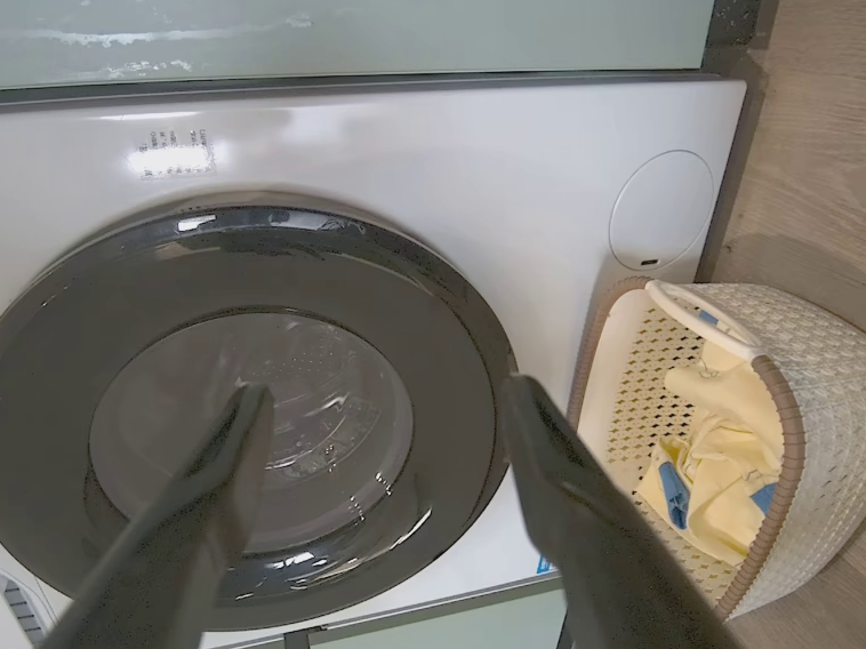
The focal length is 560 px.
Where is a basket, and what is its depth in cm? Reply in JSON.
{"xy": [841, 386], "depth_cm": 35.7}
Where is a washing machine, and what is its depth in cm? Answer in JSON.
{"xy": [18, 272], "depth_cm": 40.0}
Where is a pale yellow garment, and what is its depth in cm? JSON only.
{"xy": [724, 461], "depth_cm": 47.1}
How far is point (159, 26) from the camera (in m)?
0.351
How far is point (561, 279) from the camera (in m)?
0.516
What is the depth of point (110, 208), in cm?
39.4
